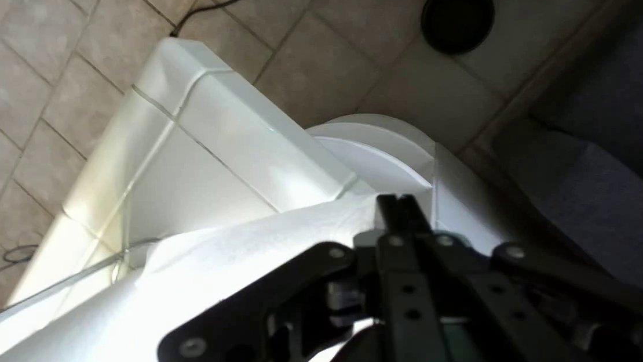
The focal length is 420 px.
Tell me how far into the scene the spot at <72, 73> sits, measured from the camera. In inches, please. 59.9
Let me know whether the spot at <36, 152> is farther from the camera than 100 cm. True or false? true
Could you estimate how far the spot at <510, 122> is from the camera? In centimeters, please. 117.3
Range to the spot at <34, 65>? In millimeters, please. 1558
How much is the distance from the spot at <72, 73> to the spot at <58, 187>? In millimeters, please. 447
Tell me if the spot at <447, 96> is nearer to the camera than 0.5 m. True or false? false
